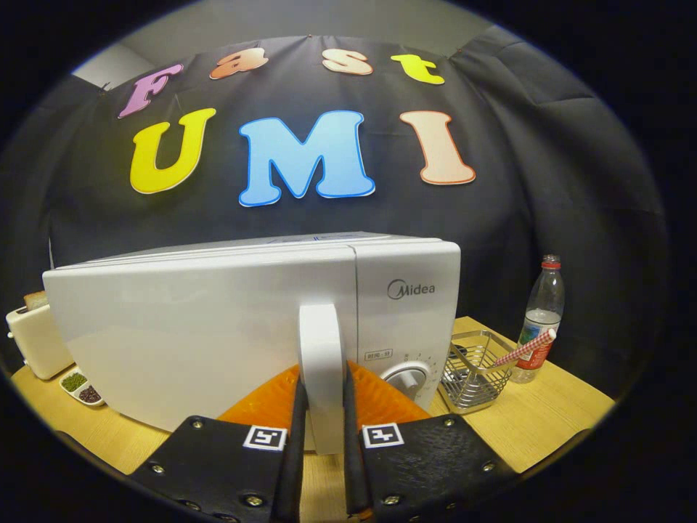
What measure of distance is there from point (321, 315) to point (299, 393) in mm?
46

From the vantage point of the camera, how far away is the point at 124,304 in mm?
103

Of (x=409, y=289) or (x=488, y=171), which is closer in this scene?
(x=409, y=289)

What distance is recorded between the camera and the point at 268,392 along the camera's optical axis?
92 mm

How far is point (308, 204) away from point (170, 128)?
1.847ft

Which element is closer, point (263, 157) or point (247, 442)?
point (247, 442)

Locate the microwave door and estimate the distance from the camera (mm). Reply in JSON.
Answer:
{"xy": [194, 327], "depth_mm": 112}

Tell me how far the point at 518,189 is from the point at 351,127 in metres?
0.517

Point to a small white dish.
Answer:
(82,387)

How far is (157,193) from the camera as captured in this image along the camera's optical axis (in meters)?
0.481

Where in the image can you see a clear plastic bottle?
(542, 319)

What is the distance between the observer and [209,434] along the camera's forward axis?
0.158 feet

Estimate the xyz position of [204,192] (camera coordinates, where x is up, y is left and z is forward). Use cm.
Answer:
(21.2, 36.8, 51.4)

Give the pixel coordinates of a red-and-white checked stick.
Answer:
(524, 349)

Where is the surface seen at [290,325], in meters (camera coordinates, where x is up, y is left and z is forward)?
(-0.039, 0.031, 0.121)

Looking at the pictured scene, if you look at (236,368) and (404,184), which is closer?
(236,368)

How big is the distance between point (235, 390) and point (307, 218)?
0.482 meters

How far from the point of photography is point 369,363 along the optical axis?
131 mm

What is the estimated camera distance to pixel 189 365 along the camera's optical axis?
0.114m

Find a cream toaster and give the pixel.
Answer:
(38, 338)

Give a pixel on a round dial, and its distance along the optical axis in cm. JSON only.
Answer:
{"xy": [408, 378], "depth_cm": 13.0}

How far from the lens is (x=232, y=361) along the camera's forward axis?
11.8cm

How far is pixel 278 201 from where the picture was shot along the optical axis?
54.4cm
